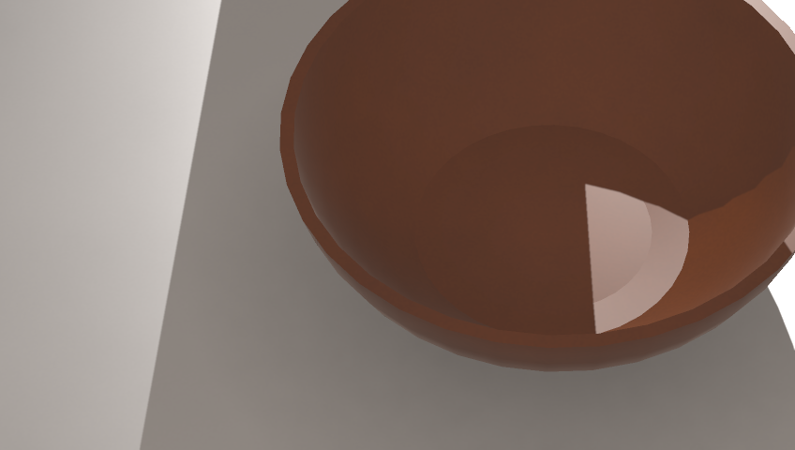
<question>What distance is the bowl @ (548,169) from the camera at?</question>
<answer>Estimated at 17 inches.</answer>
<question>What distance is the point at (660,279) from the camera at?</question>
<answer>Estimated at 16 inches.</answer>
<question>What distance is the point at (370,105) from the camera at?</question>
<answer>Estimated at 17 inches.</answer>
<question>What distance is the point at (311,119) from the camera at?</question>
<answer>Estimated at 16 inches.</answer>
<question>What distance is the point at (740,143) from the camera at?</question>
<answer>Estimated at 17 inches.</answer>
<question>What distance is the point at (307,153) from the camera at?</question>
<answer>Estimated at 16 inches.</answer>
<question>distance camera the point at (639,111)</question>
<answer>That's 17 inches.</answer>
